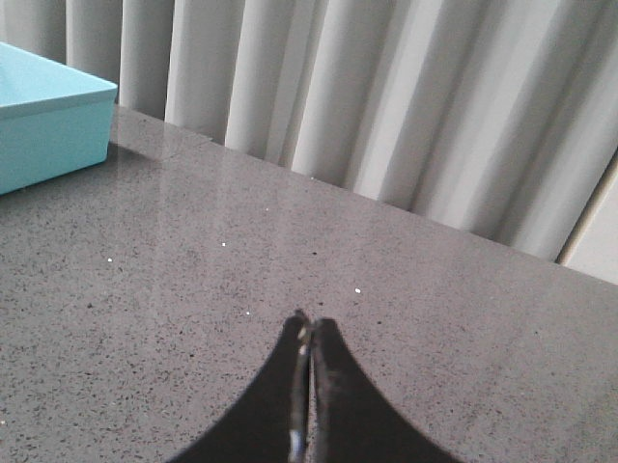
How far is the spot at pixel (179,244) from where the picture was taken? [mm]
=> 499mm
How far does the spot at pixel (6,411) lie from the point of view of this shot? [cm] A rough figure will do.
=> 30cm
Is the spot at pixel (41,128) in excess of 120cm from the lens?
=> no
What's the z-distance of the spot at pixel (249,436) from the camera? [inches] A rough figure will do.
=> 3in
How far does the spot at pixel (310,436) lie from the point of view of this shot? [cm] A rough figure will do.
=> 10cm
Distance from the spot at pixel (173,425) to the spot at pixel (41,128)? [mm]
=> 362mm
